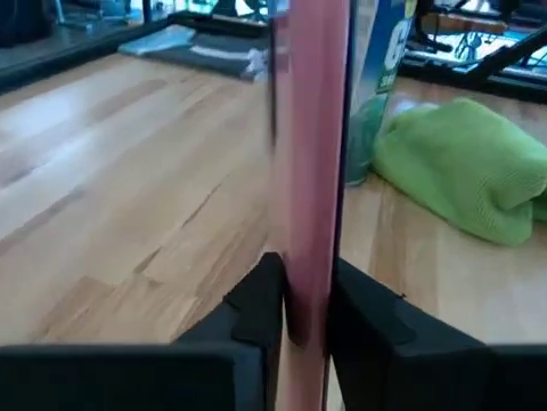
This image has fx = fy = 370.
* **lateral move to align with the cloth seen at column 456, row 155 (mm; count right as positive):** 128
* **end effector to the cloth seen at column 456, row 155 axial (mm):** 175
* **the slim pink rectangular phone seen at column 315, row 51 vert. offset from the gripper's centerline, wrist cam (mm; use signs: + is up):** 59
